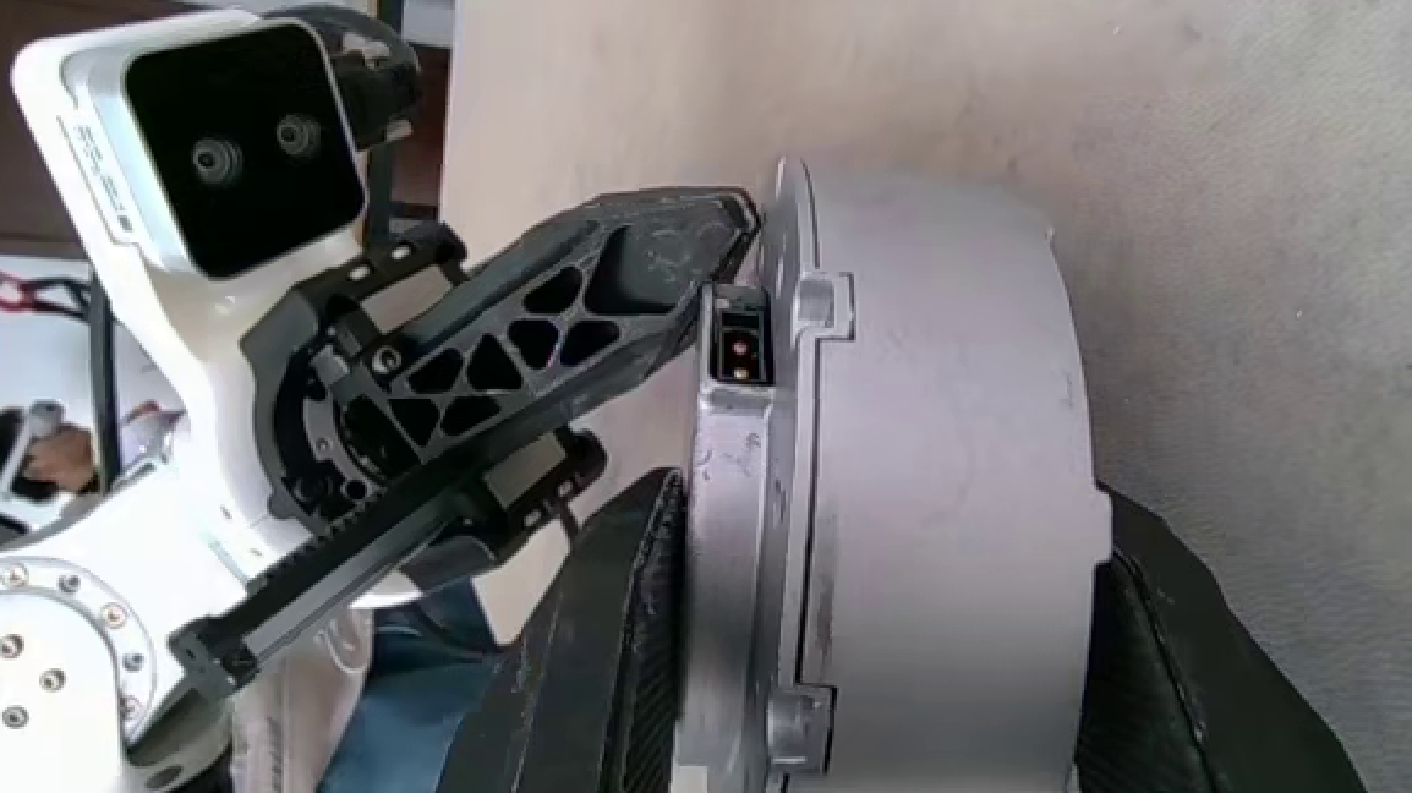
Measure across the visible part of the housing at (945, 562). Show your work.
Real span ≈ 3.4 cm
Edges: (689, 549), (1095, 570)
Span in pixels = √((1095 − 689)² + (570 − 549)²) = 407 px
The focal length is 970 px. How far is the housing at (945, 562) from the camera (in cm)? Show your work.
Distance from the camera = focal length × real span ÷ span in pixels = 970 × 3.4 ÷ 407 = 8.1 cm
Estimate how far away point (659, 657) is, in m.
0.080
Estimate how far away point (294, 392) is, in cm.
16.0
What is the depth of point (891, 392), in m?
0.080
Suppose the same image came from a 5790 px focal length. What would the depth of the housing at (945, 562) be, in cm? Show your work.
Distance from the camera = focal length × real span ÷ span in pixels = 5790 × 3.4 ÷ 407 = 48.4 cm
